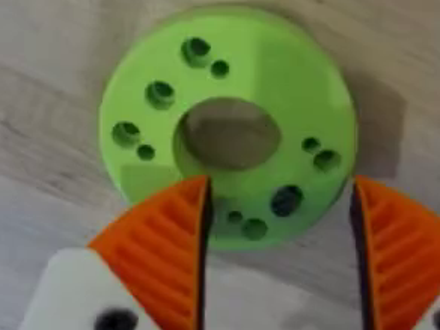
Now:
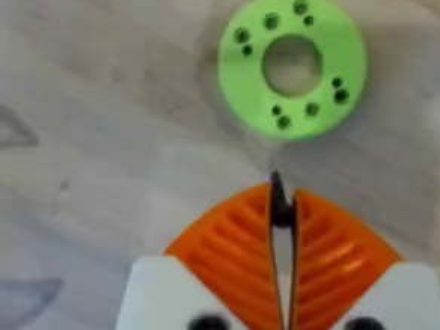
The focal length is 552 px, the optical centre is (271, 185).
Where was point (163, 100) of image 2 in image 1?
[42, 166]
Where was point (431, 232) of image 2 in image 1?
out of view
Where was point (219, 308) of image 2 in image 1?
on the gripper
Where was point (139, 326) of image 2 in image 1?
on the gripper
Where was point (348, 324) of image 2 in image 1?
on the gripper
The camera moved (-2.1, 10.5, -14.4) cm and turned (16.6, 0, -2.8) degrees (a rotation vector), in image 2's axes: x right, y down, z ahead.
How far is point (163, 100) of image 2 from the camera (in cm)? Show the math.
Same point in image 1: (42, 166)
Lens distortion: small
Without the rotation = (42, 166) rotated by (-16.6, 0, 2.8) degrees = (32, 317)
Shift in y = 317 − 100 = 217 px
Pixels from centre = 317 − 185 = 132 px
Depth = (focal length × move down − pixels from centre × move ahead) / shift = (552 × 10.5 − 132 × (-14.4)) / 217 = (5796 − (-1900.8)) / 217 = 7696.8 / 217 = 35.5 cm
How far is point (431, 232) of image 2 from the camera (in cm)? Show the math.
Same point in image 1: out of view, so can't triangulate
Estimated depth ≈ 36.8 cm
